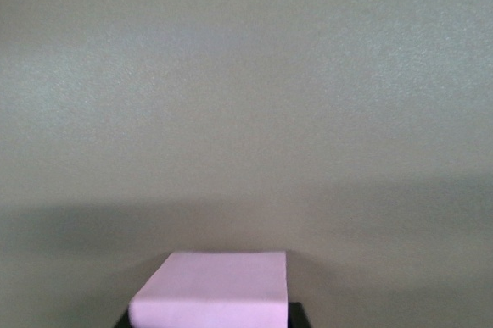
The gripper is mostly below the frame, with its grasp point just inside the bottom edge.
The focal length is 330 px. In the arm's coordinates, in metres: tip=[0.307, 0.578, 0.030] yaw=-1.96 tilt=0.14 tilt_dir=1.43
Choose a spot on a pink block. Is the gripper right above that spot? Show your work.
Pink block: pixel (210, 320)
Where the gripper would land: (216, 313)
Offset right in the picture: about 0.005 m
Offset up in the picture: about 0.015 m (measured in the arm's xy plane; from this camera angle, the point appears below the landing spot)
Picture right, in the arm's axes = (cos(yaw), sin(yaw)) = (cos(-1.96), sin(-1.96)) = (-0.379, -0.925)
Picture up, in the arm's axes = (-sin(yaw), cos(yaw)) = (0.925, -0.379)
Move = offset right * picture right + offset up * picture up = 0.005 * (-0.379, -0.925) + 0.015 * (0.925, -0.379) = (0.012, -0.010) m
Target = tip + move = (0.307, 0.578) + (0.012, -0.010) = (0.319, 0.568) m
Length of the move = sqrt(0.012^2 + (-0.010)^2) = 0.016 m
Lined up (within 0.02 m)? 0.016 < 0.02, so yes
